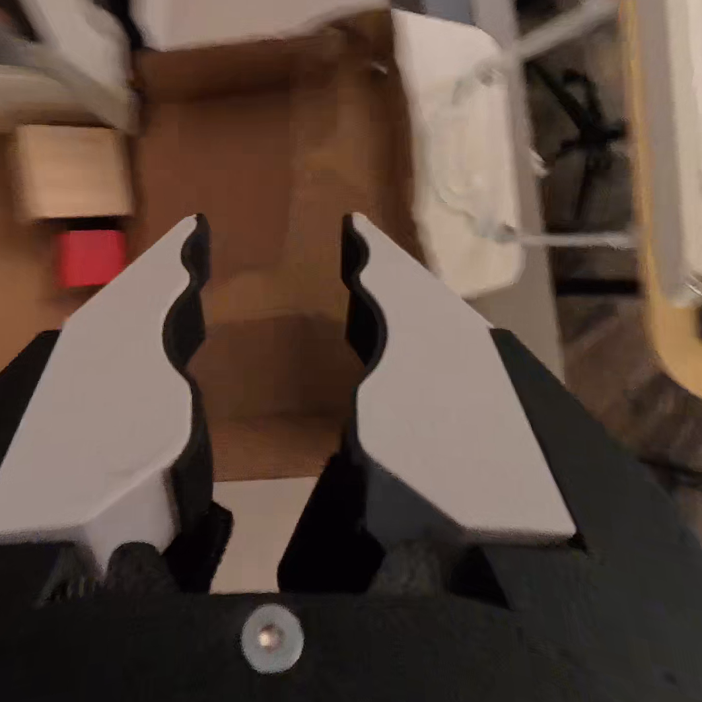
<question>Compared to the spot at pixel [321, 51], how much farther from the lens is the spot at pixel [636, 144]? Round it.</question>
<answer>about 0.13 m</answer>
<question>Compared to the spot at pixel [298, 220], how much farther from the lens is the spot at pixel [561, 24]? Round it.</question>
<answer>about 0.14 m</answer>
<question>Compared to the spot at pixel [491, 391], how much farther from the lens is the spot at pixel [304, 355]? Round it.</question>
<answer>about 0.14 m</answer>
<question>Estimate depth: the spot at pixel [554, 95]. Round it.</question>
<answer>about 1.84 m</answer>
